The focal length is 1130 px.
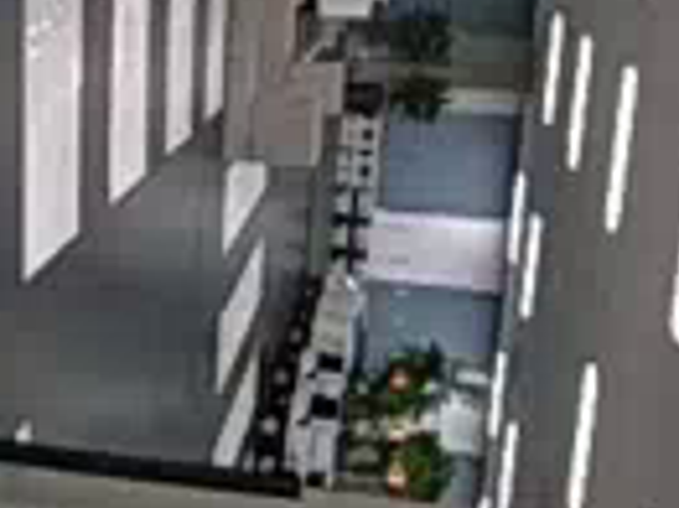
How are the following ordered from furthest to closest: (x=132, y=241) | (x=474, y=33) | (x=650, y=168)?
(x=474, y=33), (x=650, y=168), (x=132, y=241)

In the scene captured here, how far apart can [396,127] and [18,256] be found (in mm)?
10440

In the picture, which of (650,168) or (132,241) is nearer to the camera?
(132,241)

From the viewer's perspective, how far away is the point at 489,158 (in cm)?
1331.4

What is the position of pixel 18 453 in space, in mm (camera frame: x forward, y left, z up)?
(2864, 836, -520)

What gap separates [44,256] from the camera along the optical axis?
11.165 ft

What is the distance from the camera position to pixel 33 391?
3.43 m

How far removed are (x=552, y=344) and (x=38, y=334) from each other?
7.88 metres

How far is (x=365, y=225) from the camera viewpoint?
13476 millimetres

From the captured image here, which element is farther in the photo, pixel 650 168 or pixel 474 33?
pixel 474 33

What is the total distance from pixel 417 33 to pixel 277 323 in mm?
4286

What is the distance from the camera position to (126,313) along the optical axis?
4.60m

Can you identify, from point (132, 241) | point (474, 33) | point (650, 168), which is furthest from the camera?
point (474, 33)

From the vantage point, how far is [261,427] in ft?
31.23

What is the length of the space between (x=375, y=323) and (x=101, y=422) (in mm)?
9466

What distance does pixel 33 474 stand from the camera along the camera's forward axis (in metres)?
3.22

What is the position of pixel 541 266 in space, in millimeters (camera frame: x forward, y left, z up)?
(11871, -1983, -115)

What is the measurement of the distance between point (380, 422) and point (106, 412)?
22.580 feet

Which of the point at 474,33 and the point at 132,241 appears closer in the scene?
the point at 132,241

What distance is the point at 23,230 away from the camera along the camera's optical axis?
3181 millimetres

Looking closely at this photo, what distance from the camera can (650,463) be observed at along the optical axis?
705.9 cm

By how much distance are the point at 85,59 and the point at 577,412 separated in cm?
665.4

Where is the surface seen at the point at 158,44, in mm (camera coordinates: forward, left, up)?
(4657, 770, 887)
